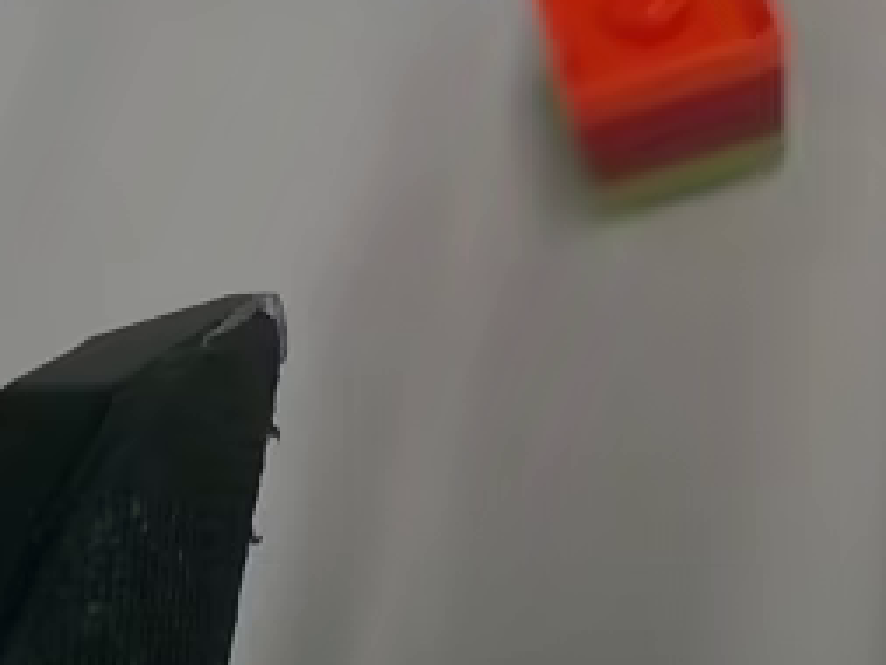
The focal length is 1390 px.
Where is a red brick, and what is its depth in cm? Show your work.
Location: (653, 15)
Edges: (547, 62), (771, 2)
Span in the image = √((771 - 547)² + (62 - 2)²) = 232 px
Physical span ≈ 3.1 cm
Depth = focal length × physical span / span in the image = 1390 × 3.1 / 232 = 18.6 cm
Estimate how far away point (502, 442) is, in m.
0.203
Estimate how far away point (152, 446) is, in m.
0.078
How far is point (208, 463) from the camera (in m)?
0.088
